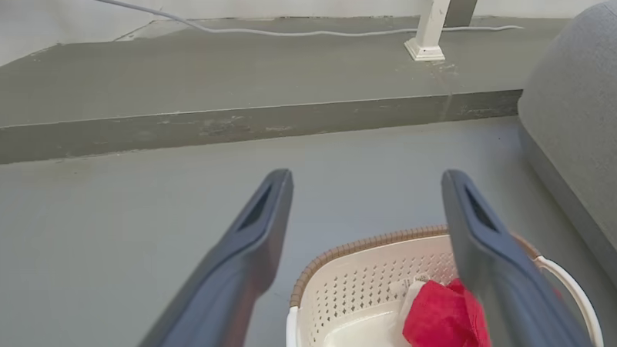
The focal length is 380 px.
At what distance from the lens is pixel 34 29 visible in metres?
0.73

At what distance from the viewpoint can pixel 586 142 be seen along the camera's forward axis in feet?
1.52

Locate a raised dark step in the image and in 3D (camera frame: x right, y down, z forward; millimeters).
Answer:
[170, 119], at (-226, -90, 646)

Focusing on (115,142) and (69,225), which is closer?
(69,225)

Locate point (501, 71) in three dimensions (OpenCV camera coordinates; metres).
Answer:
(0.413, -0.220, 0.757)

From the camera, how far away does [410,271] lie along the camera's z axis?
464 millimetres

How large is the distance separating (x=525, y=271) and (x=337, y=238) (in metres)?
0.51

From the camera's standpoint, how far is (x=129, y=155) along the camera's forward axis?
680mm

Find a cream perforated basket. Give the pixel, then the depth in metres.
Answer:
(338,295), 0.459 metres

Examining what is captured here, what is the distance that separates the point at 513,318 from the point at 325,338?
45.4 centimetres

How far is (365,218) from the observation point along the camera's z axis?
0.60 metres

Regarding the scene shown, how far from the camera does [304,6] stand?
90.6 cm

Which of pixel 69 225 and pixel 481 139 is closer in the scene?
pixel 69 225

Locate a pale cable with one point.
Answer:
(207, 29)

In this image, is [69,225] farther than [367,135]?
No

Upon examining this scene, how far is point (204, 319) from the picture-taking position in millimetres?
69

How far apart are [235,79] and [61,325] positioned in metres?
0.46

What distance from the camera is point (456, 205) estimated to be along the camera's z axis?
0.296ft

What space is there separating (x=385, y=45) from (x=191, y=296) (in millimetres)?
823

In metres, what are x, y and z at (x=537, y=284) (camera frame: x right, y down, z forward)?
(0.043, 0.021, 0.067)
